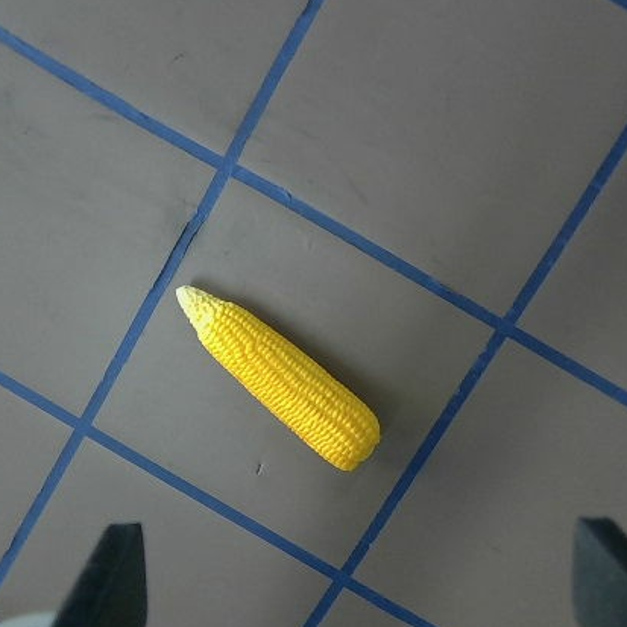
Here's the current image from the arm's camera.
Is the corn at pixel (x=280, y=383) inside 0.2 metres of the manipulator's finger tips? no
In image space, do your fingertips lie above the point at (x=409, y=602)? yes
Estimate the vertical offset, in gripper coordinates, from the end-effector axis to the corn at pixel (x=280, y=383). down by 0.048 metres
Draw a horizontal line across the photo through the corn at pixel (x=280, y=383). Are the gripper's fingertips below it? yes
